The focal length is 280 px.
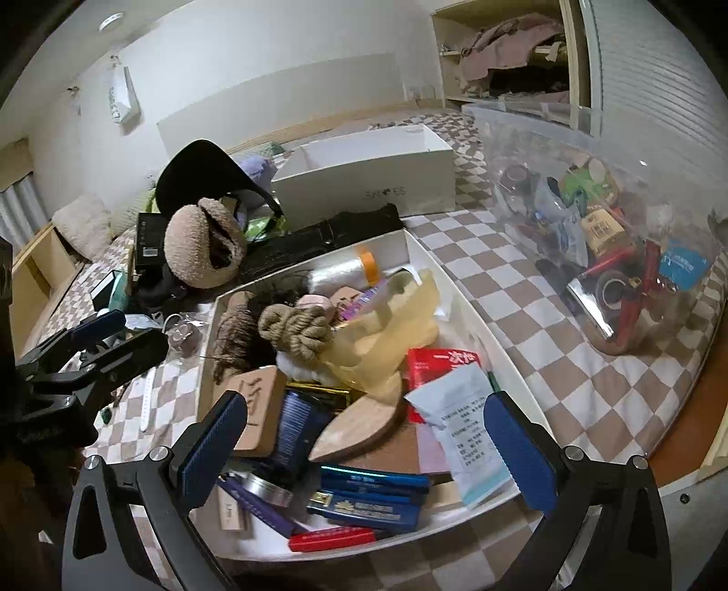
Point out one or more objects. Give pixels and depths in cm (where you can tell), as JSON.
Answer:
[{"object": "yellow bag", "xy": [387, 328], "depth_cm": 23.2}, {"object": "white packet", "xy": [464, 428], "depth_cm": 17.4}, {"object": "white tray", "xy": [478, 318], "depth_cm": 22.5}, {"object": "carved tan block", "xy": [255, 409], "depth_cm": 19.1}, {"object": "rope coil", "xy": [296, 325]}, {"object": "clear plastic bin", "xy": [614, 237]}]

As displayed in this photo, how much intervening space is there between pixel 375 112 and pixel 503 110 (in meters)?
1.048

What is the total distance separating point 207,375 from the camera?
0.256m

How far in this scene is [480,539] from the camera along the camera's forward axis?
14.3cm

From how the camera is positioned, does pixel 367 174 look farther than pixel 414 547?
Yes

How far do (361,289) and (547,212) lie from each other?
0.252 m

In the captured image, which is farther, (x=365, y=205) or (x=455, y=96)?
(x=455, y=96)

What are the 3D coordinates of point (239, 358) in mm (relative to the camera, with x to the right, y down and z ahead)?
(-129, 46, 261)

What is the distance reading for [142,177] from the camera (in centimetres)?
90.6

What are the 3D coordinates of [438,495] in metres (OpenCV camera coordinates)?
(0.051, 0.130, 0.165)

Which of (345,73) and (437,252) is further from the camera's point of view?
(345,73)

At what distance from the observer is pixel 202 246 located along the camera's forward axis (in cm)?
37.0

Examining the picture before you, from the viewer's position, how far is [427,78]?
40.79 inches

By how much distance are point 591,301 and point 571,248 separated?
63 mm

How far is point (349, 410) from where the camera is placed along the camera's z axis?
0.687 feet

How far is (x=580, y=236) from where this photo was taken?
0.737 ft

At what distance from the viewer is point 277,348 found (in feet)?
0.754

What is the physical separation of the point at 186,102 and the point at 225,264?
1.074 m
